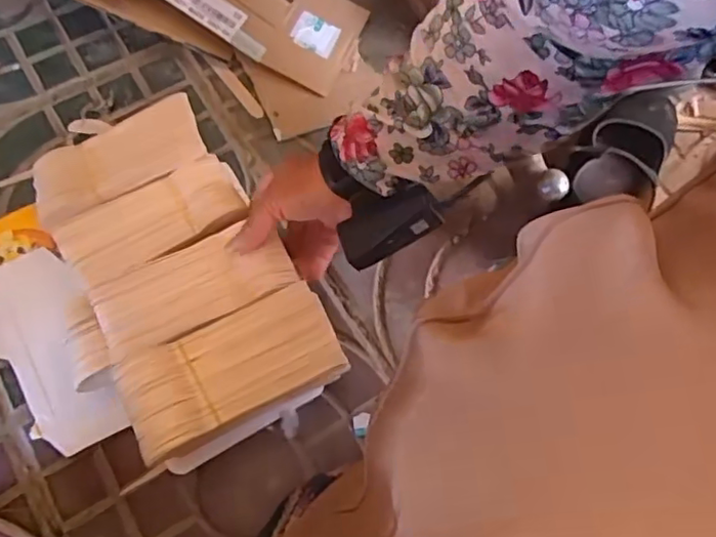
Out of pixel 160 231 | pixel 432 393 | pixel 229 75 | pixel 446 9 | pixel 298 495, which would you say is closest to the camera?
pixel 432 393

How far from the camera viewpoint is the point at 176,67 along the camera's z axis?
29.72 inches

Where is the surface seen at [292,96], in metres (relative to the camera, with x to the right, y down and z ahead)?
(-0.074, -0.195, 0.706)

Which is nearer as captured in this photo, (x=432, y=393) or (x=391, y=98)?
(x=432, y=393)

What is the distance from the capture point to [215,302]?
1.659 feet

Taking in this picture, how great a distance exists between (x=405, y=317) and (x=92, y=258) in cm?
29.5

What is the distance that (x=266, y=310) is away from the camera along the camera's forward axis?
484 millimetres

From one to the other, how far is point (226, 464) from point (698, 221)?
49.6 cm

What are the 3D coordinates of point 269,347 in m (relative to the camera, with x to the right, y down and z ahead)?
(-0.067, 0.060, 0.472)

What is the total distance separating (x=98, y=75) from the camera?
2.482 ft

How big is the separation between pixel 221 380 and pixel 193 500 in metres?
0.156

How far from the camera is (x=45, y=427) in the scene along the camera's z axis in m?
0.548

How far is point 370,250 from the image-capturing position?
42.8 centimetres

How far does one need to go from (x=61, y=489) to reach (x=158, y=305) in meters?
0.193

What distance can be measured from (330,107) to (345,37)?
10.9 centimetres

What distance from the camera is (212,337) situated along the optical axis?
472mm

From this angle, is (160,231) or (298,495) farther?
(160,231)

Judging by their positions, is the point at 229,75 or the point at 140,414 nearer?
the point at 140,414

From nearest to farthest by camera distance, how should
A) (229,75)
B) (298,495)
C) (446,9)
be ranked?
(446,9)
(298,495)
(229,75)

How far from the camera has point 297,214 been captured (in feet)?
1.556

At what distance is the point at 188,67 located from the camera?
0.752 m

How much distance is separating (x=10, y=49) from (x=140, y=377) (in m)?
0.547

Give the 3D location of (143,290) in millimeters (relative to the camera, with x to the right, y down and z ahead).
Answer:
(-177, 18, 513)
